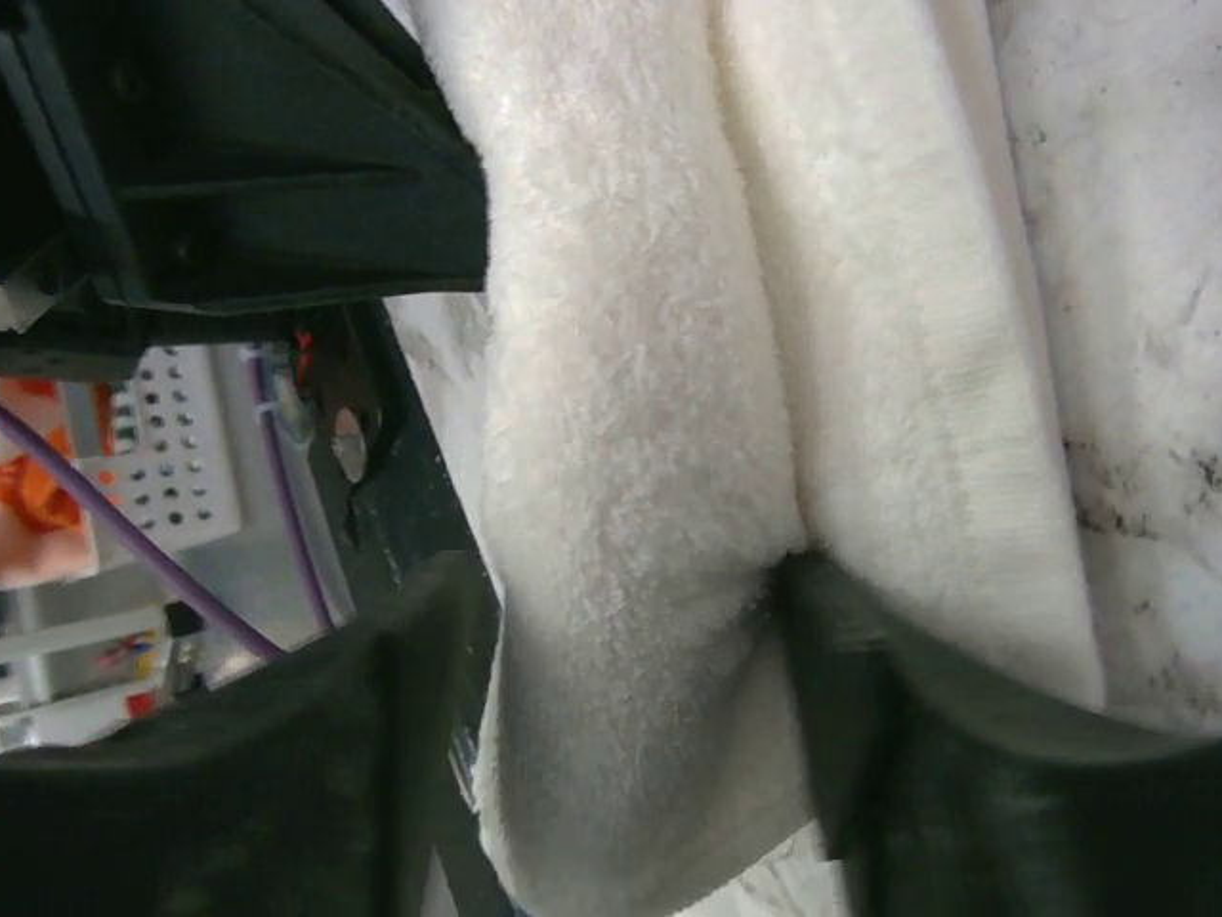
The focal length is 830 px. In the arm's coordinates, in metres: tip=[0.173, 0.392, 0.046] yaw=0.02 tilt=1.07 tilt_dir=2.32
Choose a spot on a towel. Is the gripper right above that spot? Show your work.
Towel: pixel (768, 392)
Spot straight below the gripper: (761, 536)
Gap right in the image ≈ 0.027 m
Gap up in the image ≈ 0.032 m
Image right, in the arm's axes = (cos(yaw), sin(yaw)) = (cos(0.02), sin(0.02)) = (1.000, 0.020)
Image up, in the arm's axes = (-sin(yaw), cos(yaw)) = (-0.020, 1.000)
Move = gap right * image right + gap up * image up = 0.027 * (1.000, 0.020) + 0.032 * (-0.020, 1.000) = (0.026, 0.033) m
Target = tip + move = (0.173, 0.392) + (0.026, 0.033) = (0.199, 0.425) m
Distance to move = sqrt(0.026^2 + 0.033^2) = 0.042 m
Lined up (within 0.02 m)? 0.042 >= 0.02, so no
